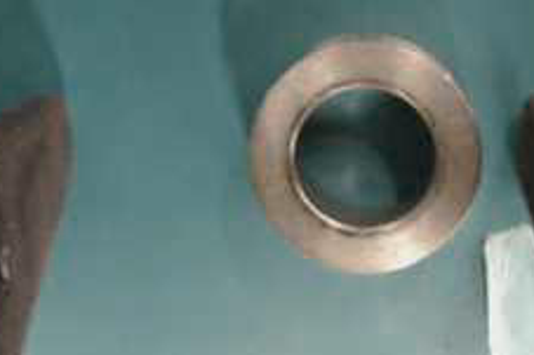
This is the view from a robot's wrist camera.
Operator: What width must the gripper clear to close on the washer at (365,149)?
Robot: Side to side, the width of the washer at (365,149) is about 2.5 centimetres.
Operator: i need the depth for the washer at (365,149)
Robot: Relative to the camera, the washer at (365,149) sits at a depth of 16.8 centimetres.
